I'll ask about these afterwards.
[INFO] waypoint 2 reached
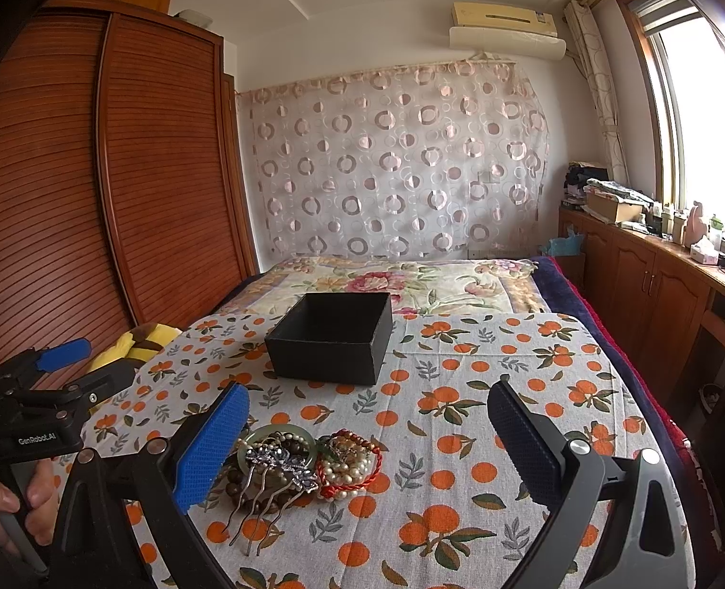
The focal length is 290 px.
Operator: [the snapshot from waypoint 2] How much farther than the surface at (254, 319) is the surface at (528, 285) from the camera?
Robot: 616mm.
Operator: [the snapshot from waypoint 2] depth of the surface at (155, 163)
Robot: 821mm.
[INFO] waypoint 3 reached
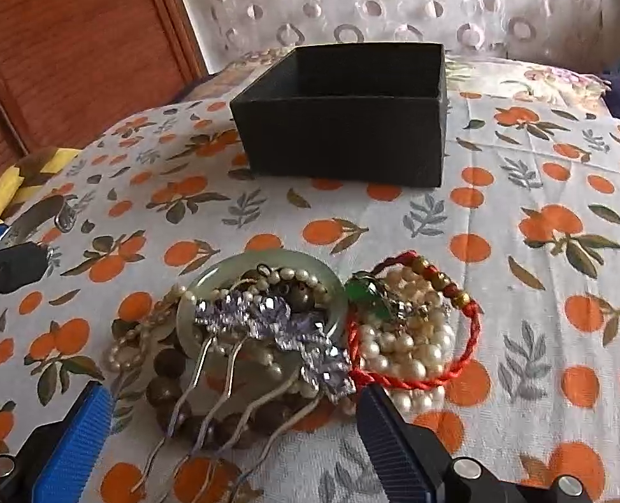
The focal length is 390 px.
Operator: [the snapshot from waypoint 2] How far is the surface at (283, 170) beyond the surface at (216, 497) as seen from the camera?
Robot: 1950mm.
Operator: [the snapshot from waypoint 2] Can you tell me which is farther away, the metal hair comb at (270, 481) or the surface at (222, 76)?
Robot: The surface at (222, 76).
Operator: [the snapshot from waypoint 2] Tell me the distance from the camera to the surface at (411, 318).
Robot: 440mm.
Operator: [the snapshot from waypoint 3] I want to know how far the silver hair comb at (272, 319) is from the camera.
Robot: 133mm.
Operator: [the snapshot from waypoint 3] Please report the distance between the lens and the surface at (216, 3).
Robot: 1910mm.
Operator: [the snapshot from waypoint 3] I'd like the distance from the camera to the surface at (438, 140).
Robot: 200mm.
